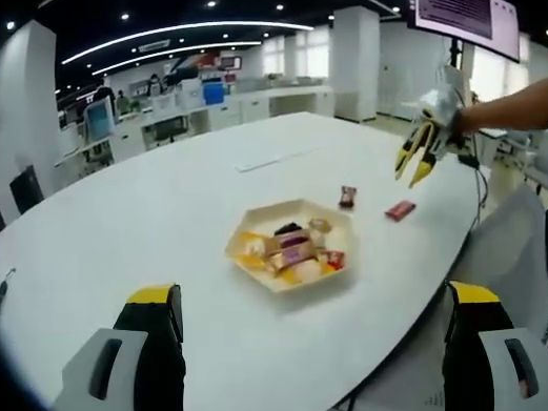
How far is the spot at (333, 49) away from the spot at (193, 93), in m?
3.41 metres
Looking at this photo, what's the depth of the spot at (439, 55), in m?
2.70 metres
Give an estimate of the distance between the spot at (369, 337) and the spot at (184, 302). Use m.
0.27 metres
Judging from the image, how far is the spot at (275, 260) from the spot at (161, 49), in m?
7.29 metres
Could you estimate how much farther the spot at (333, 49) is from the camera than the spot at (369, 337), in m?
3.60 metres
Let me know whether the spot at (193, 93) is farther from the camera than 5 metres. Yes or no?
No
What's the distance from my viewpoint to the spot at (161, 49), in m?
4.78 metres
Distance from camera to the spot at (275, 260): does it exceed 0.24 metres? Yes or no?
Yes
